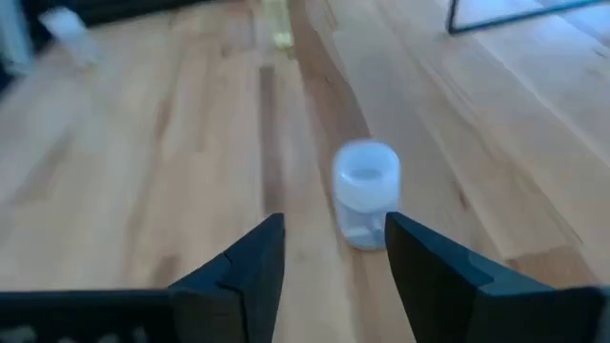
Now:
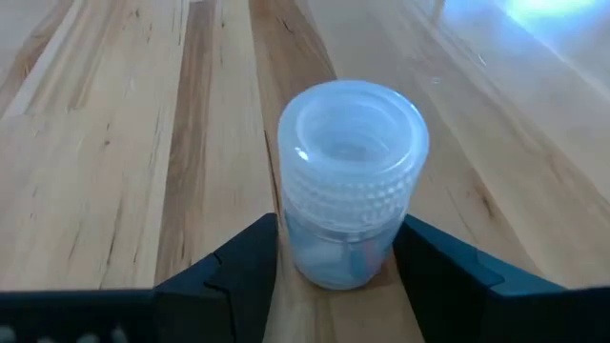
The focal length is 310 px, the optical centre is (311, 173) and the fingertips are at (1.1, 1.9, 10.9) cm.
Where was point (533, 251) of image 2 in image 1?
[493, 232]
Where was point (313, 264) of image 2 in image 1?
[352, 235]
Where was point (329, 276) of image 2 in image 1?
[361, 241]
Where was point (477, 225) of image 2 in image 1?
[455, 214]
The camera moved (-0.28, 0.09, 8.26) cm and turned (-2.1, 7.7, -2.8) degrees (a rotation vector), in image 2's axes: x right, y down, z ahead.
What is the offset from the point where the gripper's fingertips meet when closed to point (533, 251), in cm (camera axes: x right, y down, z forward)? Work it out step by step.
In image 1: (493, 232)
Lens distortion: small
Without the rotation = (493, 232) rotated by (2.1, -7.7, 2.8) degrees = (437, 224)
Shift in x = 437 − 533 = -96 px
Pixels from centre = 437 − 311 = 126 px
Depth = (focal length × move right − pixels from centre × move ahead) ÷ shift = (310 × (-0.28) − 126 × 8.26) ÷ (-96) = (-86.8 − 1040.76) ÷ (-96) = -1127.56 ÷ (-96) = 11.7 cm
Right of the camera = (x − centre x) × depth ÷ focal length = (533 − 311) × 11.7 ÷ 310 = 8.4 cm
Down from the camera = (y − centre y) × depth ÷ focal length = (251 − 173) × 11.7 ÷ 310 = 2.9 cm
From the fingertips = (right, down, depth) − fingertips = (8.4, 2.9, 11.7) − (1.1, 1.9, 10.9) = (7.3, 1.0, 0.8) cm
Is that point where the fingertips would close? no
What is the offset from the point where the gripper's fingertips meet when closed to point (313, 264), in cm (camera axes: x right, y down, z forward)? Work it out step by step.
In image 1: (352, 235)
Lens distortion: small
Without the rotation = (352, 235) rotated by (2.1, -7.7, 2.8) degrees = (307, 224)
Shift in y = 224 − 264 = -40 px
Pixels from centre = 224 − 173 = 51 px
Depth = (focal length × move down − pixels from centre × move ahead) ÷ shift = (310 × 0.09 − 51 × 8.26) ÷ (-40) = (27.9 − 421.26) ÷ (-40) = -393.36 ÷ (-40) = 9.8 cm
Right of the camera = (x − centre x) × depth ÷ focal length = (313 − 311) × 9.8 ÷ 310 = 0.1 cm
Down from the camera = (y − centre y) × depth ÷ focal length = (264 − 173) × 9.8 ÷ 310 = 2.9 cm
From the fingertips = (right, down, depth) − fingertips = (0.1, 2.9, 9.8) − (1.1, 1.9, 10.9) = (-1.0, 1.0, -1.1) cm
Is that point where the fingertips would close? yes
